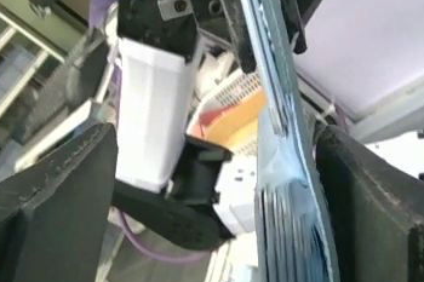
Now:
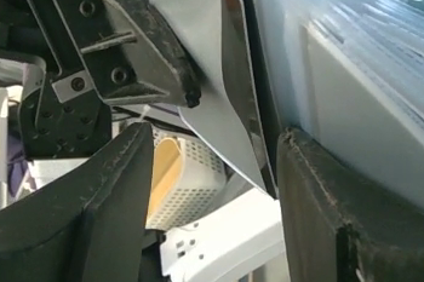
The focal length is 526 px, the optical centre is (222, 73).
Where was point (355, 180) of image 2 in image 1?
on the gripper
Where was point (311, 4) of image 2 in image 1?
moved
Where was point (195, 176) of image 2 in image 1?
hidden
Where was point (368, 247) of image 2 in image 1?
on the gripper
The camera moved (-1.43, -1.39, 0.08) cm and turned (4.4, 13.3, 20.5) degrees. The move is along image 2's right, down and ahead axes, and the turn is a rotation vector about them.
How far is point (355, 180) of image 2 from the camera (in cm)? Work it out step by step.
Match in image 1: it moves with the camera, so can't triangulate
Depth ≈ 9.9 cm
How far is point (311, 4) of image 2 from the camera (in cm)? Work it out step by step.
Match in image 1: it moved, so can't triangulate
Depth ≈ 10.4 cm
